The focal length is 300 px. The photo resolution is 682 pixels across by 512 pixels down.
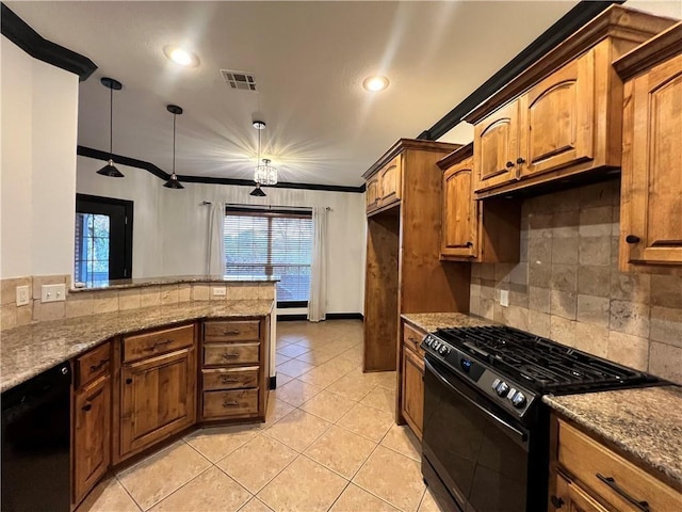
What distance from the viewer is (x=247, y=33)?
182 centimetres

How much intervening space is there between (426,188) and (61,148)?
106 inches

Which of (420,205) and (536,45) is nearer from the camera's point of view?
(536,45)

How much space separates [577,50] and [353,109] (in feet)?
5.89

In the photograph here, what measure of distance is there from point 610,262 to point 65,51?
3.55 metres

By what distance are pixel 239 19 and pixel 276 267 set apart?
4.45 m

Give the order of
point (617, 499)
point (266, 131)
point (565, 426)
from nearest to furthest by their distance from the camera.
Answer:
point (617, 499)
point (565, 426)
point (266, 131)

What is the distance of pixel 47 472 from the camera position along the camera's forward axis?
135 cm

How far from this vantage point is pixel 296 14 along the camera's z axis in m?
1.66

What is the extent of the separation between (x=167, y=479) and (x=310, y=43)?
2.91 metres

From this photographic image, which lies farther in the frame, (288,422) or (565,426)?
(288,422)

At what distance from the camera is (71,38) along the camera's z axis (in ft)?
6.25

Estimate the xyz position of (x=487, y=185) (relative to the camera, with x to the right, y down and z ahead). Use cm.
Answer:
(90, -43, 181)

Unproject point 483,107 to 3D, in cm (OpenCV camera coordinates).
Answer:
(87, -91, 180)

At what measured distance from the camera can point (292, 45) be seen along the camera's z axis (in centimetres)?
191

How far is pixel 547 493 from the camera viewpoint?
3.71ft

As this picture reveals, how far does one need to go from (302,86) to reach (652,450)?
274cm

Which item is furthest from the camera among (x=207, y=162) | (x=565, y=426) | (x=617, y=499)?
(x=207, y=162)

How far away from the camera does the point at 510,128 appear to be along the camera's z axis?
1633 mm

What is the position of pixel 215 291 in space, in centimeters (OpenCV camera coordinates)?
(-121, 35, 286)

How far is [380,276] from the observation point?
3.58m

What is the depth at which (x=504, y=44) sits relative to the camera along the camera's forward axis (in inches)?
72.4

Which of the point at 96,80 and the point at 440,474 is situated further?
the point at 96,80
